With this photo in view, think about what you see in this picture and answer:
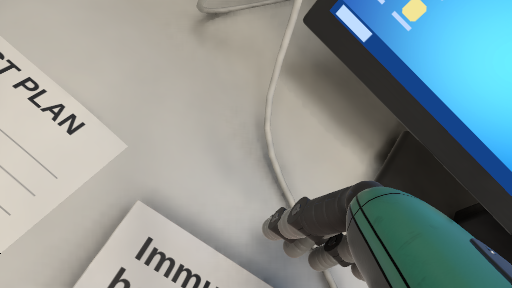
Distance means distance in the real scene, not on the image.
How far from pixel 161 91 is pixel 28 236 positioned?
12.9 centimetres

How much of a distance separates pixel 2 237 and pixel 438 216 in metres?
0.196

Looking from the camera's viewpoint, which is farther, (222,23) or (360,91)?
(360,91)

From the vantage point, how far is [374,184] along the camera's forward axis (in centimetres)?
13.9

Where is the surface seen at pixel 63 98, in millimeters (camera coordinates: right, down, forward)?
(-120, -28, 236)

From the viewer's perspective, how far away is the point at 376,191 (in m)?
0.129

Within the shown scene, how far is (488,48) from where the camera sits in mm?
229

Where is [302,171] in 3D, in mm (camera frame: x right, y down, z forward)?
(38, 22, 307)

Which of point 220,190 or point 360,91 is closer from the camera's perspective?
point 220,190

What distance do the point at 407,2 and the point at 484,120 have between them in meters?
0.094

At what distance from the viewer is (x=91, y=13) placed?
0.281m

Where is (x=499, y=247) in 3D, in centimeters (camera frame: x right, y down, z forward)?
(21.2, 9.0, 32.9)

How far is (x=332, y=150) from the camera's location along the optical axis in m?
0.337

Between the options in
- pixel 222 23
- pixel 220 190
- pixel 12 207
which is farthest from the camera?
pixel 222 23

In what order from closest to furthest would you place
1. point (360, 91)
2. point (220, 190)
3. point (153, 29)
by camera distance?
point (220, 190) < point (153, 29) < point (360, 91)

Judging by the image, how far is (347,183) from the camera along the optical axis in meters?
0.326

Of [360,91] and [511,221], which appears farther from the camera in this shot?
[360,91]

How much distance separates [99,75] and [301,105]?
17.3 centimetres

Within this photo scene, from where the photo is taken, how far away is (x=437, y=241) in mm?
96

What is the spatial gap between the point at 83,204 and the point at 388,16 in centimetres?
22.3

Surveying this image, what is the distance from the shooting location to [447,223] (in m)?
0.109

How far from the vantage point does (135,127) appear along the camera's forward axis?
253 millimetres
